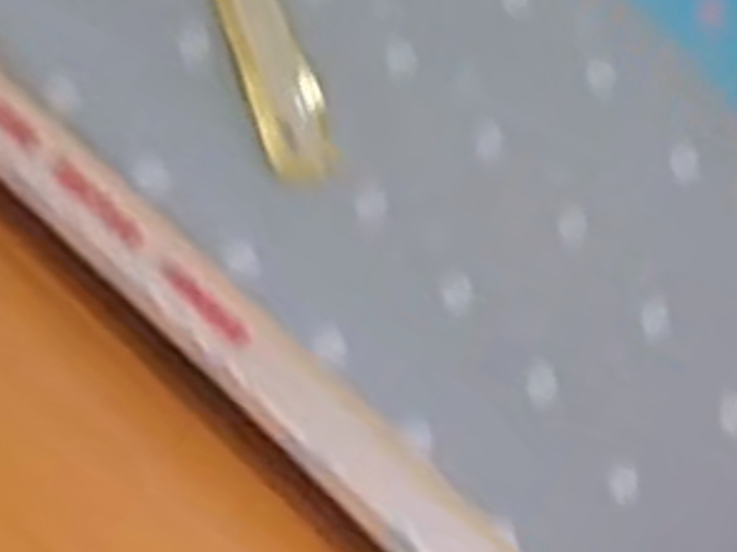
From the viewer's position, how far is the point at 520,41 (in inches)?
15.11

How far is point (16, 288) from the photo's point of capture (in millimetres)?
344

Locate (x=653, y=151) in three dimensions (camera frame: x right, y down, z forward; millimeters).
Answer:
(71, -31, 378)

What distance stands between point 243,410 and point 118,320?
0.036 meters

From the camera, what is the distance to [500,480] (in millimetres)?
366

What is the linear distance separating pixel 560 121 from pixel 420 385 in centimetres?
7.4

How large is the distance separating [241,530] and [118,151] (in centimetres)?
10.7

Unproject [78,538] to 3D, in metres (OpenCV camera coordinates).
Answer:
(-0.047, 0.043, 0.264)

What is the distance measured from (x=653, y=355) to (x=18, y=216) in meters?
0.155

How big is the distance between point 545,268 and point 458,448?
0.158 ft

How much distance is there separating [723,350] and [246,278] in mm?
117

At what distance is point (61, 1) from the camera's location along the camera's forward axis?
390 mm

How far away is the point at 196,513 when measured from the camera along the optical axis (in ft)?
1.032

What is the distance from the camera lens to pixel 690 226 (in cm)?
37.5

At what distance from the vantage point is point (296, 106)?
0.383 meters

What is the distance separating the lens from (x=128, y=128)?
1.258 ft

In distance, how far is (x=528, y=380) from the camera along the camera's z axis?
1.218 ft

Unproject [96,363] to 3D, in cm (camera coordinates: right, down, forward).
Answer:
(-5.8, 1.9, 34.1)
